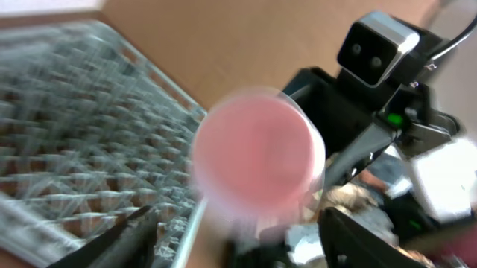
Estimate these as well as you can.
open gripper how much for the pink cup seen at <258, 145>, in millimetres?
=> Just about 69 millimetres.
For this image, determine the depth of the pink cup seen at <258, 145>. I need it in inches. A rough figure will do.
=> That's 5 inches.
